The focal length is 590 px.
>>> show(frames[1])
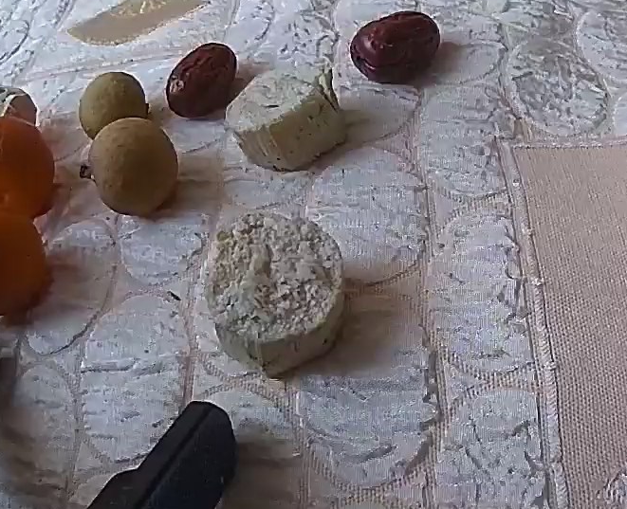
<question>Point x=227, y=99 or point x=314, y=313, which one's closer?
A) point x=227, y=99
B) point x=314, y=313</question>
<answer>B)</answer>
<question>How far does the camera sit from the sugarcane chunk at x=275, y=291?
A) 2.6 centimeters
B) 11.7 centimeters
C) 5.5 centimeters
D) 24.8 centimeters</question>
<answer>B)</answer>
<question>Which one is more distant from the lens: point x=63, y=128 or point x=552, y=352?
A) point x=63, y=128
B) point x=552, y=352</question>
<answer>A)</answer>
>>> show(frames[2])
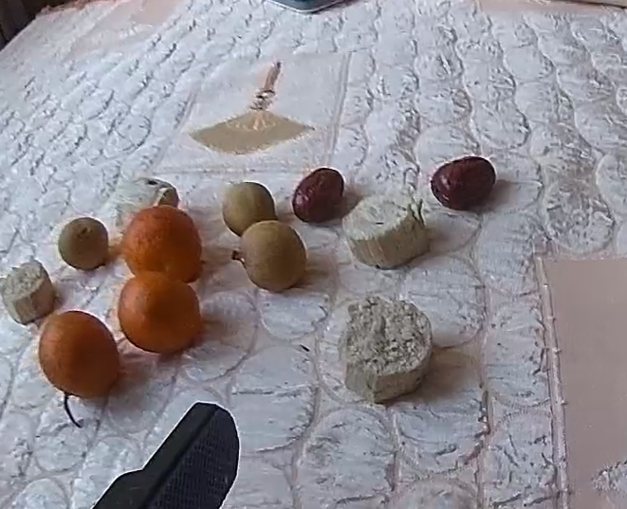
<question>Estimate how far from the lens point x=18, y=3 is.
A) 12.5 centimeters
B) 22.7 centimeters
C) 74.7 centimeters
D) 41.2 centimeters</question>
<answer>C)</answer>
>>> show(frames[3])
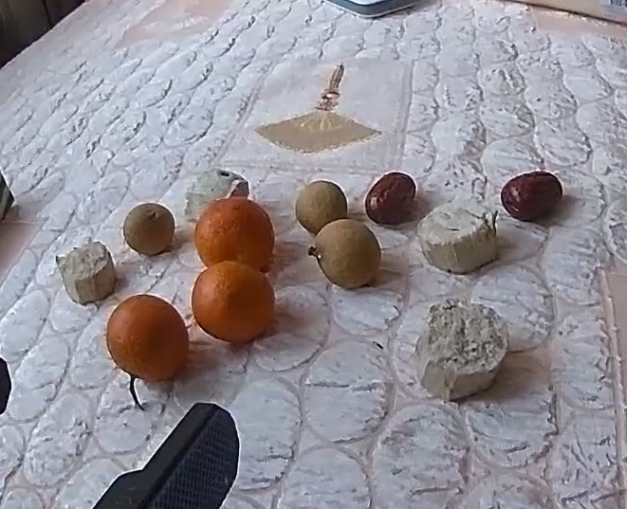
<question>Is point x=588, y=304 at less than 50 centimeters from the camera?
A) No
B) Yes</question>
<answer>B)</answer>
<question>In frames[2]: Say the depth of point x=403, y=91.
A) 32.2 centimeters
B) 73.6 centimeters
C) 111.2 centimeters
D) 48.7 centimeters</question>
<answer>A)</answer>
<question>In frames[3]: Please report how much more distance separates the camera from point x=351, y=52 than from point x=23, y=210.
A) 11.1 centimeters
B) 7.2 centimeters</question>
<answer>B)</answer>
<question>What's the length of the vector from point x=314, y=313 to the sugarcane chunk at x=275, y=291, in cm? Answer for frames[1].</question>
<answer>0.9 centimeters</answer>
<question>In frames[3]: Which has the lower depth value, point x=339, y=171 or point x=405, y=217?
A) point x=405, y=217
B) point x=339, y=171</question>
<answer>A)</answer>
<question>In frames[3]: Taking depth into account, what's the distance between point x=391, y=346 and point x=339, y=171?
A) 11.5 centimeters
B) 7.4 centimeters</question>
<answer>A)</answer>
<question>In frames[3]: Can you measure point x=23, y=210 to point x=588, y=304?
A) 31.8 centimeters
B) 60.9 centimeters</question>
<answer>A)</answer>
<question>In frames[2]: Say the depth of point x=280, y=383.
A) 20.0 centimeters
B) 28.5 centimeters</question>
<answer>A)</answer>
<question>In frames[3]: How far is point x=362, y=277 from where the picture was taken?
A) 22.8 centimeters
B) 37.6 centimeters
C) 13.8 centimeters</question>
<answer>A)</answer>
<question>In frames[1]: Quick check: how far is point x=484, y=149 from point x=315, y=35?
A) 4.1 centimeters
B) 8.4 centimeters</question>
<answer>B)</answer>
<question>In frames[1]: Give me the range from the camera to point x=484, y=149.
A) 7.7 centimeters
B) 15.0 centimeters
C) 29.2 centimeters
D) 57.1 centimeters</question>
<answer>B)</answer>
